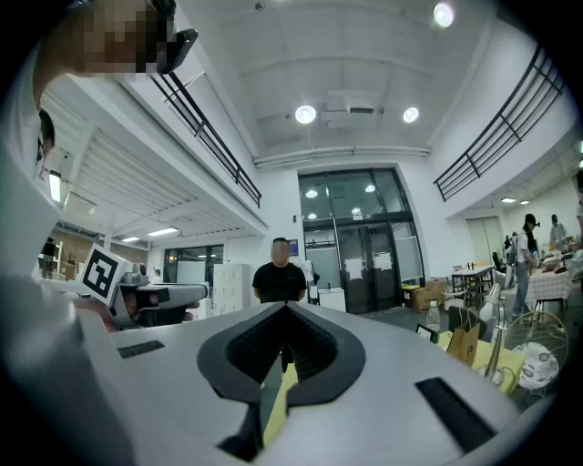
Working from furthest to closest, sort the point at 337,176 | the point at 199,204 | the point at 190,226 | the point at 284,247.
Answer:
the point at 337,176 → the point at 190,226 → the point at 199,204 → the point at 284,247

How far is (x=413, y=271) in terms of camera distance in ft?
10.09

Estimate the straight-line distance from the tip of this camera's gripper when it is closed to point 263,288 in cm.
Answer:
137.9

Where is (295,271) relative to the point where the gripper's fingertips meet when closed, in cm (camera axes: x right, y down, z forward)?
(7.0, 34.0, 130.9)

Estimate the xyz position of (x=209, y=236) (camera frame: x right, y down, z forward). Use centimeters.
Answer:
(-255.6, 5.9, 402.4)

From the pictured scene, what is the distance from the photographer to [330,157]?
394.7cm

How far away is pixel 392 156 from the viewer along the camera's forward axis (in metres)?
3.61

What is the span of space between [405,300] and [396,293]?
0.32 metres

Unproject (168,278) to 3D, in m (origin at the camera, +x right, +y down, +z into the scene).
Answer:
(-4.738, 1.723, 4.268)

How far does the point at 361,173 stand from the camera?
13.522 ft

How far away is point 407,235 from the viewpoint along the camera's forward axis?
132.13 inches

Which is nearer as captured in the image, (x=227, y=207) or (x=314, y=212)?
(x=227, y=207)

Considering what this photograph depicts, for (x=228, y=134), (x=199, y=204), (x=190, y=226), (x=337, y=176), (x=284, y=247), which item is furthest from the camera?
(x=337, y=176)

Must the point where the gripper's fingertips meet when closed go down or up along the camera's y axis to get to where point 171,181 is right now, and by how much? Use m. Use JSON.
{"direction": "up", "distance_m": 0.823}

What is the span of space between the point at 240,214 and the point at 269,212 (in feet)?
4.68

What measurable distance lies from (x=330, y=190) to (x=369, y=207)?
1.31 meters

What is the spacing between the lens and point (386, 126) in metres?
3.04

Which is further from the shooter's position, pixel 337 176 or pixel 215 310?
pixel 337 176

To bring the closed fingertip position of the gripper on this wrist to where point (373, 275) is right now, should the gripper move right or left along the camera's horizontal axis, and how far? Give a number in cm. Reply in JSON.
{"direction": "right", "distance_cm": 222.4}

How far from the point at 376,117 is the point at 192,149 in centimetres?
458.9

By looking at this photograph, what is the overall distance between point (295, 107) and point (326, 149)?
1478 mm

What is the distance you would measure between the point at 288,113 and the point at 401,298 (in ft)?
19.46

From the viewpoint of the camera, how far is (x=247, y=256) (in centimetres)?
367.8

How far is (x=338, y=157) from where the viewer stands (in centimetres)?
393.6

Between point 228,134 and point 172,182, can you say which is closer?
point 172,182

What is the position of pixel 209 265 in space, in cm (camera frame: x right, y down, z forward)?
(-263.9, 101.9, 410.2)

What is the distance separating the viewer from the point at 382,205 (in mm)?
3712
